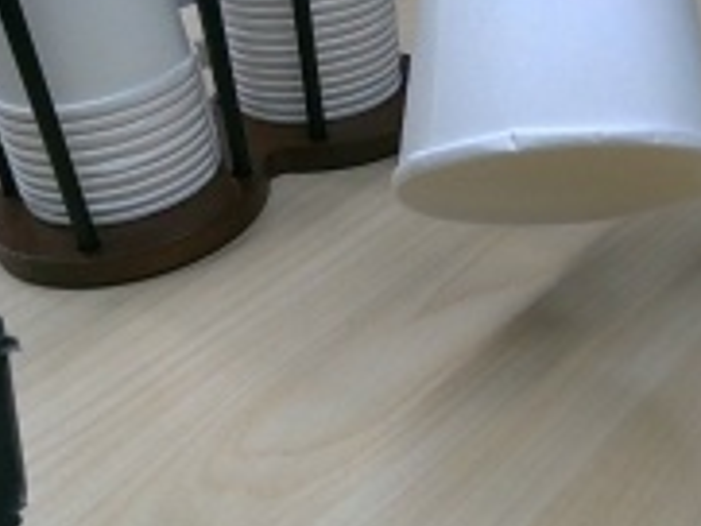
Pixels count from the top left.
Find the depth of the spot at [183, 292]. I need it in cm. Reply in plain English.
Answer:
The distance between the lens and the spot at [183, 292] is 27.5 cm.
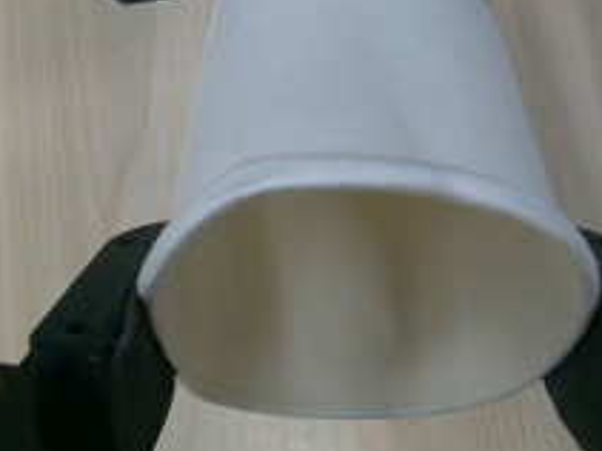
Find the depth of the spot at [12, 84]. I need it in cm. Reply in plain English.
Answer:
The distance between the lens and the spot at [12, 84] is 21.3 cm.
